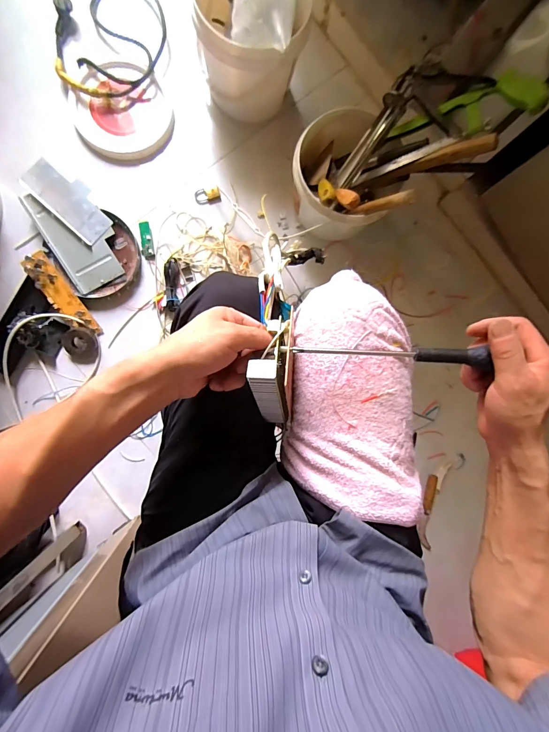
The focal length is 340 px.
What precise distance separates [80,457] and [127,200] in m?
0.686

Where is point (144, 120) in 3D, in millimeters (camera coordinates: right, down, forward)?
(-303, -571, 788)

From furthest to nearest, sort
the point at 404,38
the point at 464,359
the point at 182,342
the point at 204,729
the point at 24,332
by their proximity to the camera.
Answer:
1. the point at 404,38
2. the point at 24,332
3. the point at 464,359
4. the point at 182,342
5. the point at 204,729

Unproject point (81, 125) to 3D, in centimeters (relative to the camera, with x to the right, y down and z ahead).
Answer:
(-43.7, -54.4, 76.7)

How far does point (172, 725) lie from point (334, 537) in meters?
0.237

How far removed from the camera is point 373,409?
37.9 centimetres

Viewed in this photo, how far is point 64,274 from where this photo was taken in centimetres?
74.9

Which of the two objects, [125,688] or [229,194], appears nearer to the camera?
[125,688]

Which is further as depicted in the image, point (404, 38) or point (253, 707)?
point (404, 38)

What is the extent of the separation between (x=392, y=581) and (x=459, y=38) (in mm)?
908

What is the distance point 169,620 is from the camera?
9.01 inches

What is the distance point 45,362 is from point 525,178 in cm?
108.0

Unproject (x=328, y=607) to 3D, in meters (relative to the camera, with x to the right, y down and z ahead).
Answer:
(0.044, 0.196, 0.274)

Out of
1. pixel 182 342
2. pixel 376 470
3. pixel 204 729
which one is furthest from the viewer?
pixel 376 470

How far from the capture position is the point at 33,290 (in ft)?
2.457

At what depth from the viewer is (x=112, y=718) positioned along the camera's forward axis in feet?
0.574

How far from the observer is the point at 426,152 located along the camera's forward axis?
0.629 m

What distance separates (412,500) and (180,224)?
74.4 centimetres

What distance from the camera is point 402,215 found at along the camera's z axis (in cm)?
85.5

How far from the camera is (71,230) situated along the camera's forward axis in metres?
0.746

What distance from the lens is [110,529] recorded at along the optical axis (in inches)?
30.29

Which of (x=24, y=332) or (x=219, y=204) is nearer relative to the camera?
(x=24, y=332)

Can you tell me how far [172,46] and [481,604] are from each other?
123.2 centimetres
